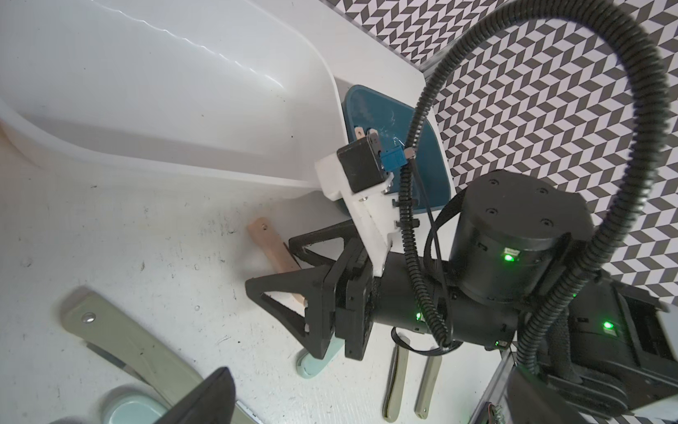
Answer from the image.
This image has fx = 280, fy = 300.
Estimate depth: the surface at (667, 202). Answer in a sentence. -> From where the picture was taken, the surface at (667, 202) is about 46.6 cm away.
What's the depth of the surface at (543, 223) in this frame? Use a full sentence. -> The distance from the camera to the surface at (543, 223) comes out to 12.9 cm.
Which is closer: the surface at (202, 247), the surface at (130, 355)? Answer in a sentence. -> Out of the surface at (202, 247) and the surface at (130, 355), closest to the camera is the surface at (130, 355).
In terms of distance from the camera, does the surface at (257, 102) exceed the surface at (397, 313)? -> Yep.
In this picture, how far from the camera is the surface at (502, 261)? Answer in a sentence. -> Along the camera's viewing axis, the surface at (502, 261) is 14.0 cm out.
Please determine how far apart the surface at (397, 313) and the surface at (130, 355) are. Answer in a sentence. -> The real-world distance between the surface at (397, 313) and the surface at (130, 355) is approximately 18.1 cm.
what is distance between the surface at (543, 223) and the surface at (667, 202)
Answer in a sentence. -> The surface at (543, 223) and the surface at (667, 202) sit about 61.1 cm from each other.
